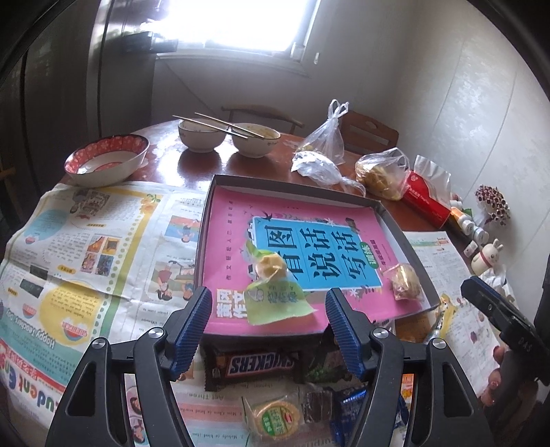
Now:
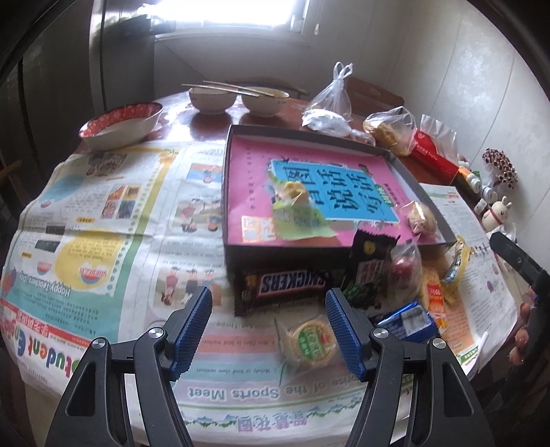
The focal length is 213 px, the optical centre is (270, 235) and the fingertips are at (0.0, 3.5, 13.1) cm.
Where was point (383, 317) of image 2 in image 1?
[349, 395]
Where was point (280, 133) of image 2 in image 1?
[265, 185]
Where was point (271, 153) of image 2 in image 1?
[254, 208]
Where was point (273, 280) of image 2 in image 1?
[242, 361]
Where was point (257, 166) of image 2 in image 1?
[237, 225]
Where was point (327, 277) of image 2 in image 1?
[297, 358]
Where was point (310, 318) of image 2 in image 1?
[276, 399]
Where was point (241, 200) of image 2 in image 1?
[217, 269]
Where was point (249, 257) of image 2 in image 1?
[219, 339]
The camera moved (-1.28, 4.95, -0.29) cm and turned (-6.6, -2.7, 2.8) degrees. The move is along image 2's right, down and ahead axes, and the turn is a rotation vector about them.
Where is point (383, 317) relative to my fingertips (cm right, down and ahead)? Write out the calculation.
In image 1: (349, 395)
Lens distortion: too large to triangulate
Depth by eye ≈ 15.2 cm
Right of the camera ≈ 9.5 cm
Down from the camera ≈ 7.0 cm
From the fingertips = (right, down, depth) − fingertips = (9.5, 7.0, 15.2) − (0.0, 3.5, 13.1) = (9.5, 3.5, 2.1) cm
Between the fingers? no
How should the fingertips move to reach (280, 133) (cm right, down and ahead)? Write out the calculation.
In image 1: (265, 185)
Lens distortion: too large to triangulate
Depth by eye ≈ 31.1 cm
Right of the camera ≈ 1.5 cm
Down from the camera ≈ -16.3 cm
From the fingertips = (right, down, depth) − fingertips = (1.5, -16.3, 31.1) − (0.0, 3.5, 13.1) = (1.5, -19.8, 18.0) cm
Between the fingers? no
